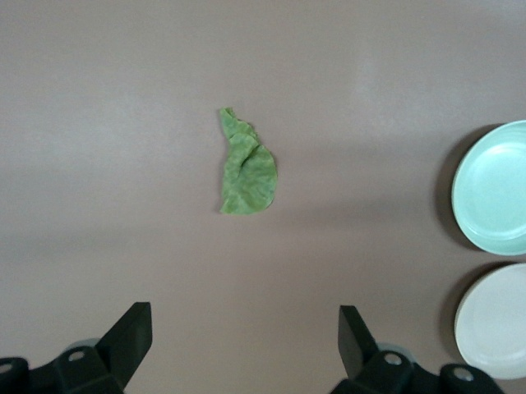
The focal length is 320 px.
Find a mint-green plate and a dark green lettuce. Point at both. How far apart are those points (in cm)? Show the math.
Mint-green plate: pixel (493, 187), depth ≈ 47.2 cm
Dark green lettuce: pixel (246, 167), depth ≈ 44.0 cm
Gap in the image plane ≈ 36.7 cm
Depth gap = 47.2 - 44.0 = 3.2 cm
Total distance = √(gap in the image plane² + depth gap²) = √(36.7² + 3.2²) = 36.8 cm
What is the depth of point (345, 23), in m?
0.43
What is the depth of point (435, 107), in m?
0.45
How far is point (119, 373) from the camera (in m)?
0.12
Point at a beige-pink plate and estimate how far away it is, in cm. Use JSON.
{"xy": [493, 319], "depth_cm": 51.4}
